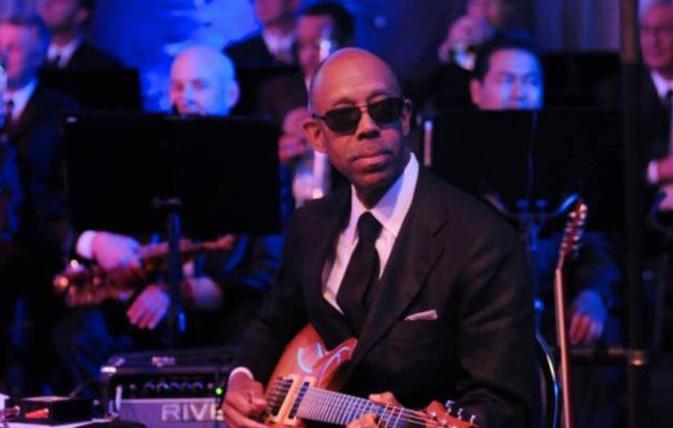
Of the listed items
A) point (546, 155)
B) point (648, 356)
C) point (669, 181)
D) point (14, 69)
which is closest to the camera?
point (648, 356)

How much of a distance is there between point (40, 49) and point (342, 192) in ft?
27.2

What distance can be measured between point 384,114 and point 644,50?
7.68 m

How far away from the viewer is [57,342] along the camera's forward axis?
535 inches

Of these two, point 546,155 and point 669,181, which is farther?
point 669,181

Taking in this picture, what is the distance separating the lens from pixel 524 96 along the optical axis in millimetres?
13242

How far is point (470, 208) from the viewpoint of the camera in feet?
26.0

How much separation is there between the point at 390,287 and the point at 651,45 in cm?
800

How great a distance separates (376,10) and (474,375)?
12.9 m

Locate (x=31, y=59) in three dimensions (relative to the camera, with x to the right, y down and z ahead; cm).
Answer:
(-174, -88, 1654)

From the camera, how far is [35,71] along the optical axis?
54.1ft

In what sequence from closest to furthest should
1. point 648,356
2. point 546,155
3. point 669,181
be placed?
point 648,356 < point 546,155 < point 669,181

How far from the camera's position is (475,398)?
736 centimetres

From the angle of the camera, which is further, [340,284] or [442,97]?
[442,97]

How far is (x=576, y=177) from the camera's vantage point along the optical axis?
11732 mm

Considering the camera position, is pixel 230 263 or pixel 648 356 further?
pixel 230 263

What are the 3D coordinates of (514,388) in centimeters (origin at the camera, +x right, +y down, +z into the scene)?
(45, 44, 739)

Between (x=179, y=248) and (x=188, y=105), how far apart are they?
5.52 ft

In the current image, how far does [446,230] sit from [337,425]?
60 cm

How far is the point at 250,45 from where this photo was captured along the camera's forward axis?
18.0m

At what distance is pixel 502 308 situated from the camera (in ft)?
24.7

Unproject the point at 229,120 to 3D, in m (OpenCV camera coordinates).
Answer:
(-0.43, -0.38, 11.67)

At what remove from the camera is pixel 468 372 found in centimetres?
755
